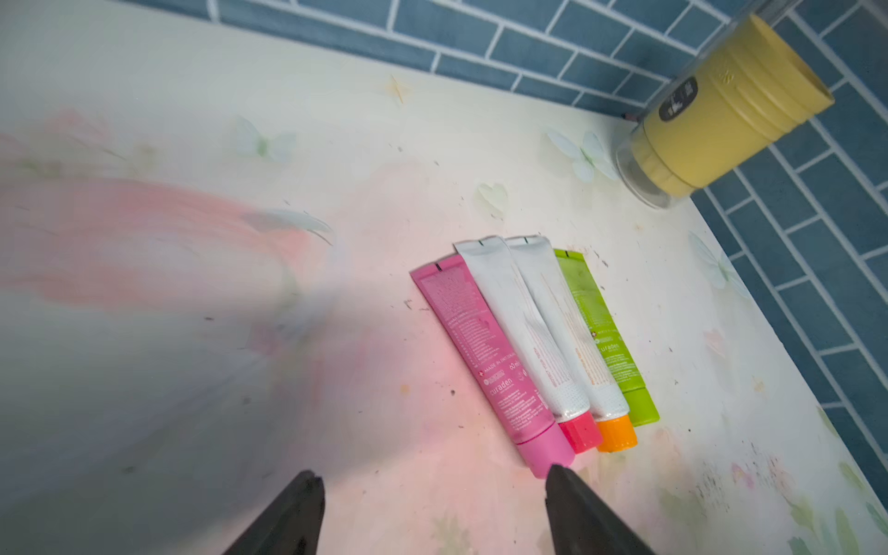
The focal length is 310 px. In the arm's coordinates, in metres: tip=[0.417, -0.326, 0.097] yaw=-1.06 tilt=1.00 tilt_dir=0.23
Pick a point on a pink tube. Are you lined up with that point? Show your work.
Pink tube: pixel (480, 346)
Where the gripper would land, going straight down: (369, 464)
Offset right in the picture ≈ 0.063 m
Offset up in the picture ≈ 0.065 m
Picture right, in the arm's axes = (cos(yaw), sin(yaw)) = (cos(-1.06), sin(-1.06)) = (0.489, -0.872)
Picture up, in the arm's axes = (-sin(yaw), cos(yaw)) = (0.872, 0.489)
Move = offset right · picture right + offset up · picture up = 0.063 · (0.489, -0.872) + 0.065 · (0.872, 0.489) = (0.087, -0.023) m
Goal = tip + move = (0.417, -0.326) + (0.087, -0.023) = (0.504, -0.349) m
Distance to move = √(0.087² + (-0.023)²) = 0.090 m
Lined up (within 0.02 m)? 0.090 ≥ 0.02, so no
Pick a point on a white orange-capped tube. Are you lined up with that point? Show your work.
White orange-capped tube: pixel (564, 331)
Where the gripper would land, going straight down: (369, 464)
Offset right in the picture ≈ 0.135 m
Offset up in the picture ≈ 0.083 m
Picture right, in the arm's axes = (cos(yaw), sin(yaw)) = (cos(-1.06), sin(-1.06)) = (0.489, -0.872)
Picture up, in the arm's axes = (-sin(yaw), cos(yaw)) = (0.872, 0.489)
Move = offset right · picture right + offset up · picture up = 0.135 · (0.489, -0.872) + 0.083 · (0.872, 0.489) = (0.138, -0.077) m
Goal = tip + move = (0.417, -0.326) + (0.138, -0.077) = (0.555, -0.403) m
Distance to move = √(0.138² + (-0.077)²) = 0.158 m
Lined up (within 0.02 m)? 0.158 ≥ 0.02, so no
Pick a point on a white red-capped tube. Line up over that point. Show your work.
White red-capped tube: pixel (519, 326)
Where the gripper would land, going straight down: (369, 464)
Offset right in the picture ≈ 0.092 m
Offset up in the picture ≈ 0.080 m
Picture right, in the arm's axes = (cos(yaw), sin(yaw)) = (cos(-1.06), sin(-1.06)) = (0.489, -0.872)
Picture up, in the arm's axes = (-sin(yaw), cos(yaw)) = (0.872, 0.489)
Move = offset right · picture right + offset up · picture up = 0.092 · (0.489, -0.872) + 0.080 · (0.872, 0.489) = (0.115, -0.041) m
Goal = tip + move = (0.417, -0.326) + (0.115, -0.041) = (0.532, -0.367) m
Distance to move = √(0.115² + (-0.041)²) = 0.122 m
Lined up already (within 0.02 m)? 0.122 ≥ 0.02, so no
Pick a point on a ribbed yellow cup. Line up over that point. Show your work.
Ribbed yellow cup: pixel (711, 125)
Where the gripper would land, going straight down: (369, 464)
Offset right in the picture ≈ 0.309 m
Offset up in the picture ≈ 0.296 m
Picture right, in the arm's axes = (cos(yaw), sin(yaw)) = (cos(-1.06), sin(-1.06)) = (0.489, -0.872)
Picture up, in the arm's axes = (-sin(yaw), cos(yaw)) = (0.872, 0.489)
Move = offset right · picture right + offset up · picture up = 0.309 · (0.489, -0.872) + 0.296 · (0.872, 0.489) = (0.409, -0.125) m
Goal = tip + move = (0.417, -0.326) + (0.409, -0.125) = (0.826, -0.451) m
Distance to move = √(0.409² + (-0.125)²) = 0.428 m
Lined up already (within 0.02 m)? 0.428 ≥ 0.02, so no
